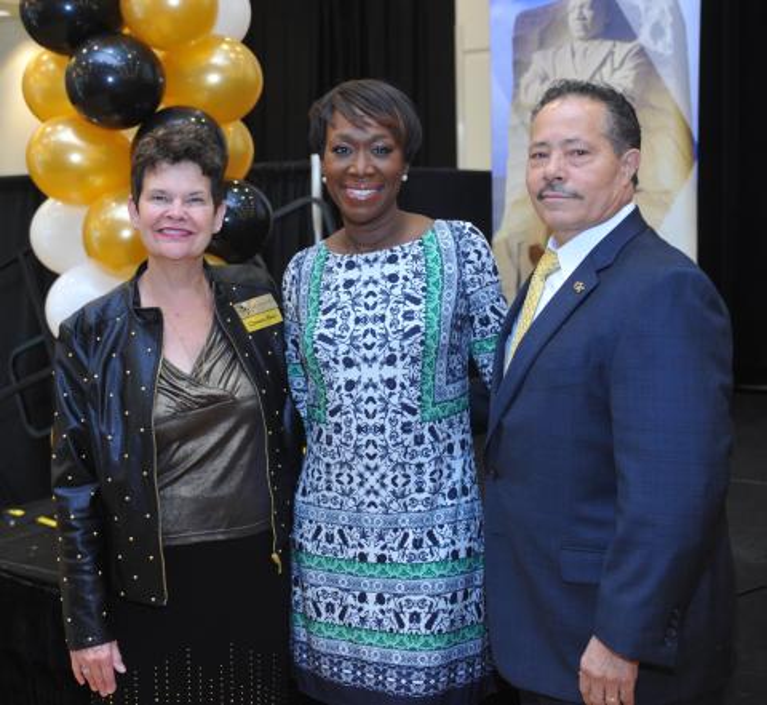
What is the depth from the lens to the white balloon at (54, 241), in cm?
384.2
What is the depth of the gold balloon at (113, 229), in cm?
348.6
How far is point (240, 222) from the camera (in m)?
3.639
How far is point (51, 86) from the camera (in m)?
3.666
